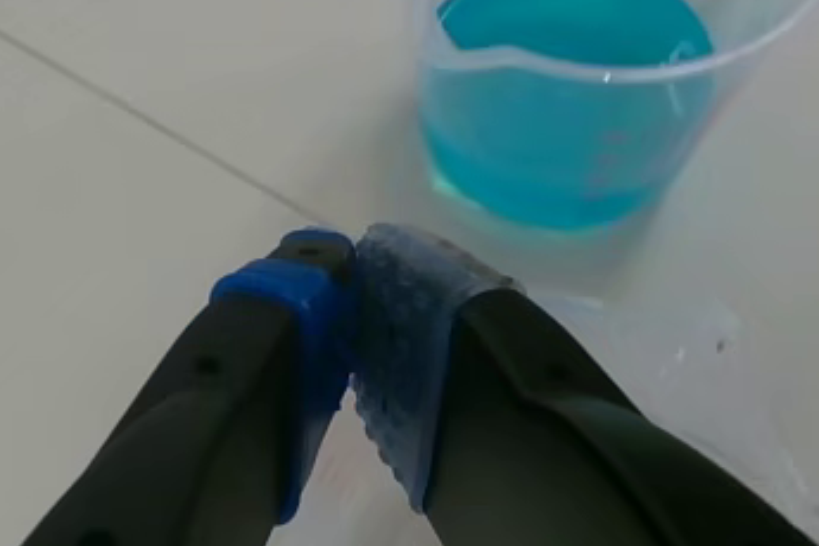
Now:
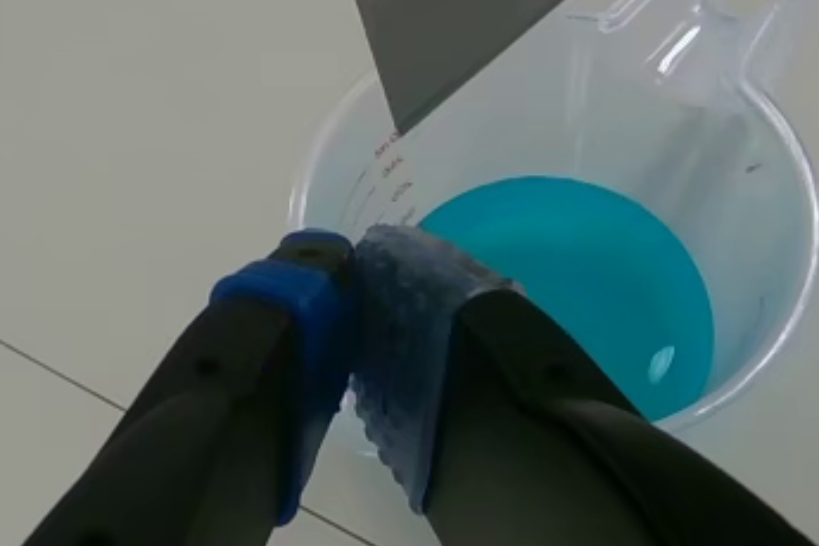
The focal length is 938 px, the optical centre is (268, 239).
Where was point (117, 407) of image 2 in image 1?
[157, 134]
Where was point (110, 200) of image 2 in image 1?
out of view
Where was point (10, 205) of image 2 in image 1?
out of view
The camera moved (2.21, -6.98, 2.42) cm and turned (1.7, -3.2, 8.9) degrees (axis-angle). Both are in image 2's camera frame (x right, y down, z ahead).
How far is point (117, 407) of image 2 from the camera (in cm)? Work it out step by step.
Match in image 1: (157, 134)
Lens distortion: small
Corrected for the turn = (157, 134) rotated by (-1.7, 3.2, -8.9) degrees = (197, 177)
Parallax in y = 177 − 407 = -230 px
Pixels from centre = 177 − 239 = -62 px
Depth = (focal length × move down − pixels from centre × move ahead) ÷ parallax = (938 × (-6.98) − (-62) × 2.42) ÷ (-230) = (-6547.24 − (-150.04)) ÷ (-230) = -6397.2 ÷ (-230) = 27.8 cm
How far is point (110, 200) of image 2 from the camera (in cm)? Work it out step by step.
Match in image 1: out of view, so can't triangulate
Depth by eye ≈ 30.8 cm
